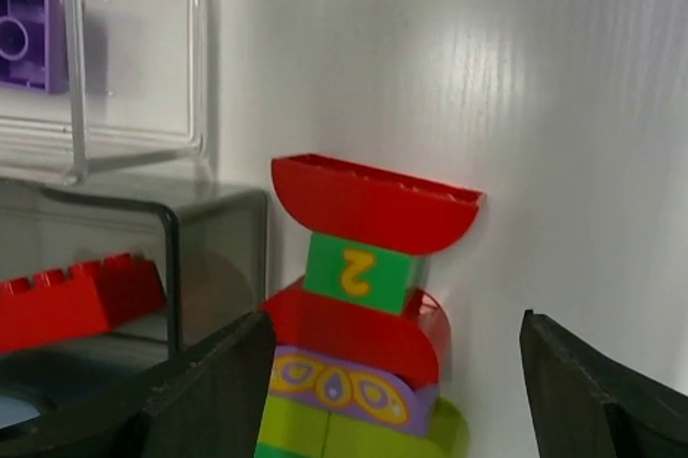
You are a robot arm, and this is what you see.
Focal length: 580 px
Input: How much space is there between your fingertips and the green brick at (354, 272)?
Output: approx 1.2 inches
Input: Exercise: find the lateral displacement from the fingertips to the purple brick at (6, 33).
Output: Close to 5.0 inches to the left.
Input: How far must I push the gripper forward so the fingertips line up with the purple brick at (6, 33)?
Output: About 3.7 inches, forward only.
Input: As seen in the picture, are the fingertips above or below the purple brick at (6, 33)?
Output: The fingertips appear below the purple brick at (6, 33) in the picture.
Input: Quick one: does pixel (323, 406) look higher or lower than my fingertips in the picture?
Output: Pixel (323, 406) is lower in the picture.
